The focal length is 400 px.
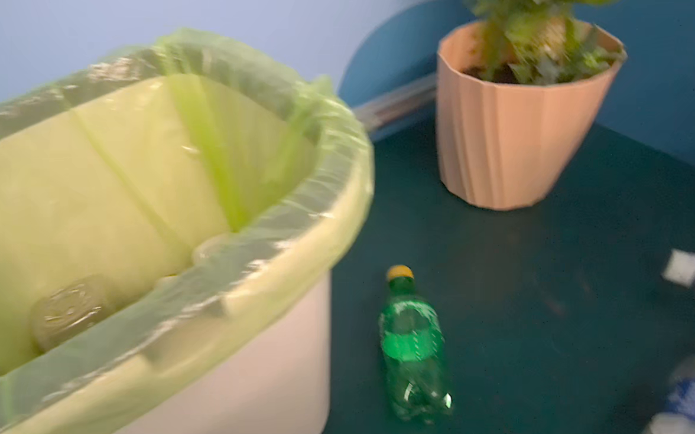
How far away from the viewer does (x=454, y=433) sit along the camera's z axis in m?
0.393

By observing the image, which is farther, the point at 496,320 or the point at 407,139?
the point at 407,139

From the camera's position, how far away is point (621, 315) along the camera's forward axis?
0.491 metres

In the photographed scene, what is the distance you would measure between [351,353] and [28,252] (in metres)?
0.326

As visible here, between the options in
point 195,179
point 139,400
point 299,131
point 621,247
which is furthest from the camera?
point 621,247

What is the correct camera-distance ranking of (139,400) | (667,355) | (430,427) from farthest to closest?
(667,355) → (430,427) → (139,400)

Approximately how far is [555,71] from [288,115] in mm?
400

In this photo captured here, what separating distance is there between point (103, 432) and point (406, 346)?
305 millimetres

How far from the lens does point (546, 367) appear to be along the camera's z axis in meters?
0.444

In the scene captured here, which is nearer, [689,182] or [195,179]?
[195,179]

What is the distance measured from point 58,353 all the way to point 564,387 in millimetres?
455

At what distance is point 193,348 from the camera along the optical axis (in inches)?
5.22

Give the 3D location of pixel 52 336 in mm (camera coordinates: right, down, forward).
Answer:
(-227, 86, 270)

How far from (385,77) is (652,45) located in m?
0.386

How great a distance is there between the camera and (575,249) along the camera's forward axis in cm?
55.9

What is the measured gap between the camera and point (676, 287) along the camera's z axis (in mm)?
520

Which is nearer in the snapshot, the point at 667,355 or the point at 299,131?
the point at 299,131

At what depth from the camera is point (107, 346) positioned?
0.119 m

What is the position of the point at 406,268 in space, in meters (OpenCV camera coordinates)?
(0.062, 0.057, 0.465)

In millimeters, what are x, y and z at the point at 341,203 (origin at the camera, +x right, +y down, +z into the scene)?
(-4, -4, 164)

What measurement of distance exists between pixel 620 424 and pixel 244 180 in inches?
15.99

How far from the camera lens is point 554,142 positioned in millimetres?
492

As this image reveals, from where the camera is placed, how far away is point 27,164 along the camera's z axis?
259mm
